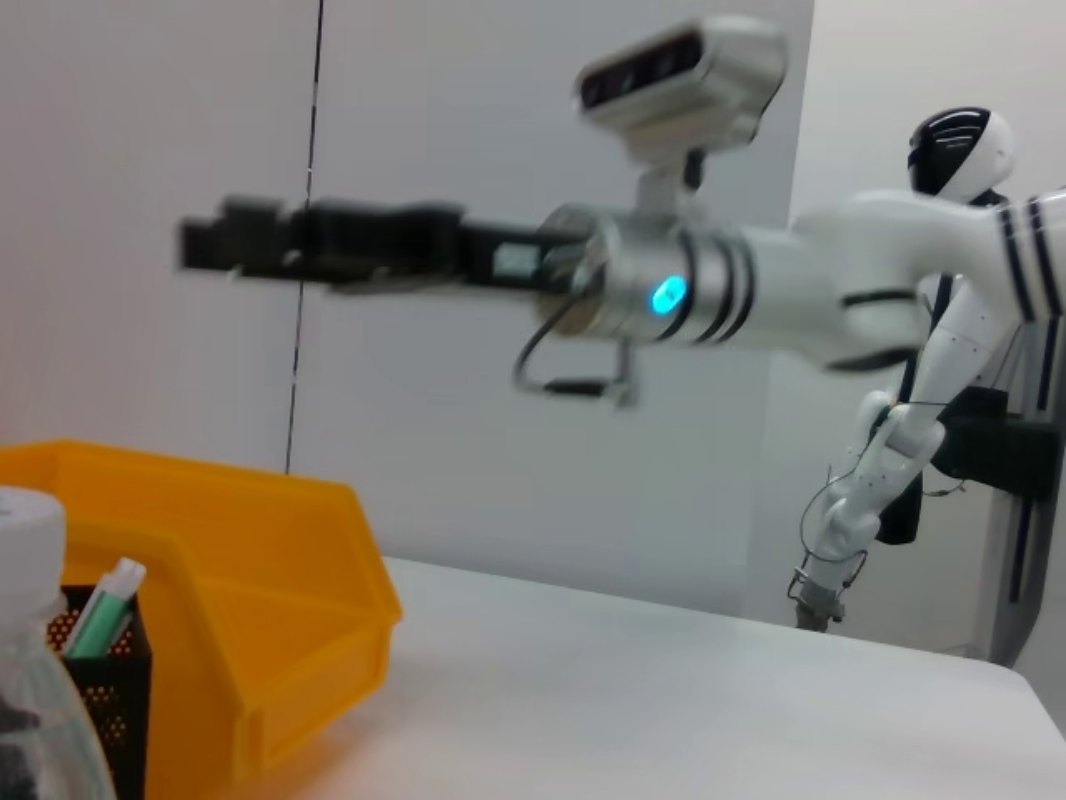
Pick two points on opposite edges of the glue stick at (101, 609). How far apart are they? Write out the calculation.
Physical size ≈ 1.5 cm
Endpoints: (87, 601), (128, 623)
Size in pixels = √((128 - 87)² + (623 - 601)²) = 47 px
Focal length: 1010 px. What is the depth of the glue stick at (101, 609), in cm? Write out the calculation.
Depth = focal length · physical size / size in pixels = 1010 · 1.5 / 47 = 32.2 cm
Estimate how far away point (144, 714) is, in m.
0.299
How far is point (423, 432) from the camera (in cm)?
86.3
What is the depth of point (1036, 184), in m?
2.328
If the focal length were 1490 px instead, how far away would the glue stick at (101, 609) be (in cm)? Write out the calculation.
Depth = focal length · physical size / size in pixels = 1490 · 1.5 / 47 = 47.6 cm
